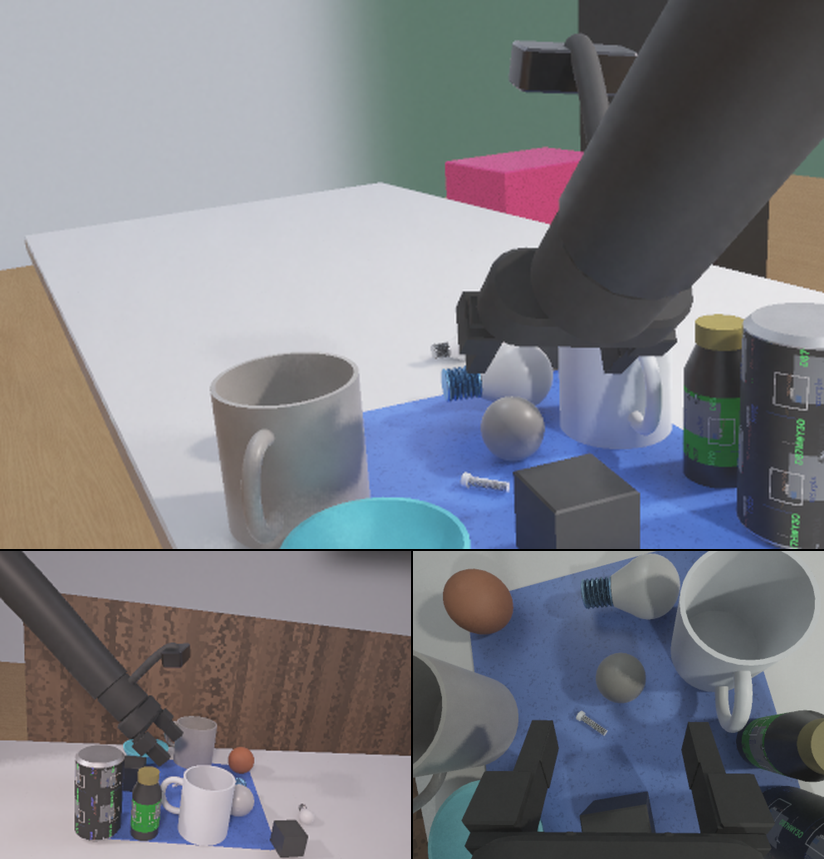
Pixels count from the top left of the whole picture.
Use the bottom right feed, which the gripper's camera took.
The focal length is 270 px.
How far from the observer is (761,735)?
0.176 meters

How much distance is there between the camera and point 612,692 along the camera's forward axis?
21.1 cm

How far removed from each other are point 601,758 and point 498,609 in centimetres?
15.9

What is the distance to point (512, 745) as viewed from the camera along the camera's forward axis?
0.838ft

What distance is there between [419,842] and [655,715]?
60.2cm

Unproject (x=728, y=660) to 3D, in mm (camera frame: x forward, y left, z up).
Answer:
(149, -63, 26)

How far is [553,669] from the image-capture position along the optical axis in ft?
0.850

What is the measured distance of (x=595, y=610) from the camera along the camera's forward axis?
0.261m

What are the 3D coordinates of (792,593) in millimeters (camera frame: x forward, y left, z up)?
(167, -111, 72)

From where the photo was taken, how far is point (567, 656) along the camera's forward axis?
259 mm

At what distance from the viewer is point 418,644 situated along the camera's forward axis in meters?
0.285

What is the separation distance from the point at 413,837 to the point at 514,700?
0.502 m

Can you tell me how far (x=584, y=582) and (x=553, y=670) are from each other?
0.283ft

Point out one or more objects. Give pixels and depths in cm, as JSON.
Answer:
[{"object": "bulb", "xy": [636, 588], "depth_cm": 20.7}, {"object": "bolt", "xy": [591, 723], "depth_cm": 24.1}, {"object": "ball", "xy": [621, 678], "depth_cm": 20.6}, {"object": "bottle", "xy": [809, 746], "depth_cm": 13.0}, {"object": "mug", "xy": [742, 620], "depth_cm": 23.6}]

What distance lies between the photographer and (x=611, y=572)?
0.263 meters
